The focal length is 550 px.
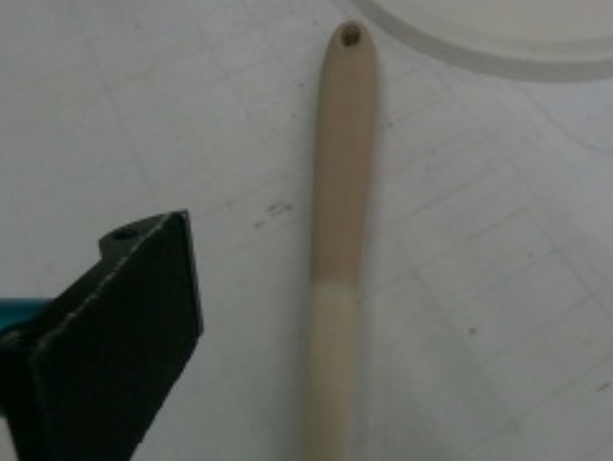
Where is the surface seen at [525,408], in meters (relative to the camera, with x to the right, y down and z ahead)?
(0.067, 0.055, 0.163)

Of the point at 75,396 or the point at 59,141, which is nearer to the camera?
the point at 75,396

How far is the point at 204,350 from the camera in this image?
0.616 ft

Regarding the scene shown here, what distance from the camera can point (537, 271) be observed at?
18.1 cm

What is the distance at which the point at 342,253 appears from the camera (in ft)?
0.611

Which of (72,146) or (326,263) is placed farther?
(72,146)

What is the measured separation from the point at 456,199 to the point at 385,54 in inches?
3.02

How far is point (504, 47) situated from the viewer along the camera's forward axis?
0.693 feet

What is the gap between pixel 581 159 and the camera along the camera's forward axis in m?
0.198

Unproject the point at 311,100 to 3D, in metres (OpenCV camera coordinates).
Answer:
(0.003, -0.053, 0.228)

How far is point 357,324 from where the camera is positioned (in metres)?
0.183

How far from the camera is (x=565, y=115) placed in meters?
0.207

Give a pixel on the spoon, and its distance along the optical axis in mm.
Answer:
(337, 276), 184 mm

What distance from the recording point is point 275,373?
18.0 cm

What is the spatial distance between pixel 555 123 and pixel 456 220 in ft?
0.197

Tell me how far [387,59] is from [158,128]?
99mm

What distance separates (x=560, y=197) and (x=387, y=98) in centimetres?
7.9
